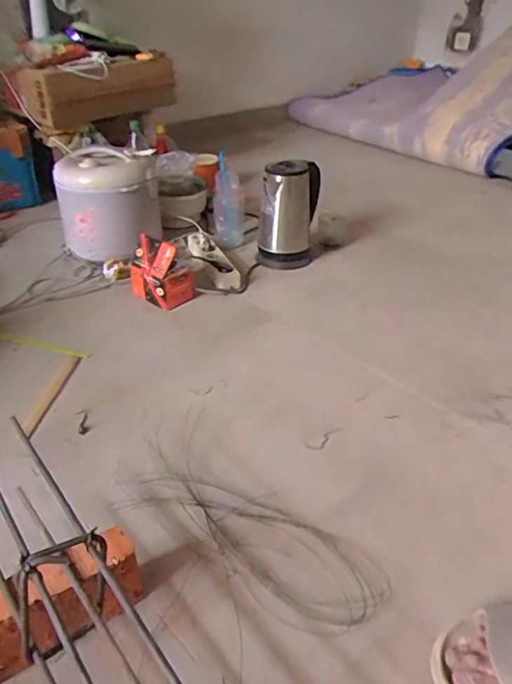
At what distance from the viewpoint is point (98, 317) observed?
47.82 inches

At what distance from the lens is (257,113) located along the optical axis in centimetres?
258.7

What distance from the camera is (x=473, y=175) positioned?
1896mm

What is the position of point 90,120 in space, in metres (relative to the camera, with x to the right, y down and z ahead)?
(-0.530, -0.707, 1.739)

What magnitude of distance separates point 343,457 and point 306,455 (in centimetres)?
6.1

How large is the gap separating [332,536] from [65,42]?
1621 mm

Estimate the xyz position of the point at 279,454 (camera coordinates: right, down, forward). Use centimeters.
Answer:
(3.8, 18.1, 87.6)

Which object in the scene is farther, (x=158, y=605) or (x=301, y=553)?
(x=301, y=553)

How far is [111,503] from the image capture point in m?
0.783

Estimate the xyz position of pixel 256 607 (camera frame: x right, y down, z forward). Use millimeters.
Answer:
(0, 325, 666)

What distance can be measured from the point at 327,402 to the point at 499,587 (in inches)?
15.51

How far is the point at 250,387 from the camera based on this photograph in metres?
1.009

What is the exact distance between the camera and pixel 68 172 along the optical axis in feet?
4.145

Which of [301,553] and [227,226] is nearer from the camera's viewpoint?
[301,553]

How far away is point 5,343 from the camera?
1123mm

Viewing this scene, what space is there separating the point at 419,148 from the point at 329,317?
114.8 centimetres

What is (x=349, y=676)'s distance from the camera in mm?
605

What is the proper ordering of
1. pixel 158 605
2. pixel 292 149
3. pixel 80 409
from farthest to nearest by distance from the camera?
pixel 292 149
pixel 80 409
pixel 158 605

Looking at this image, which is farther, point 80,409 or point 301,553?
point 80,409

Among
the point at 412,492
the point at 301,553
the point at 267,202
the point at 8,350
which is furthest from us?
the point at 267,202

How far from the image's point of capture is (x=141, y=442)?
86.9 centimetres

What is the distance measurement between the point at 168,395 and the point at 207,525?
0.293m

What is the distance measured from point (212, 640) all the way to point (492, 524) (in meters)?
0.414
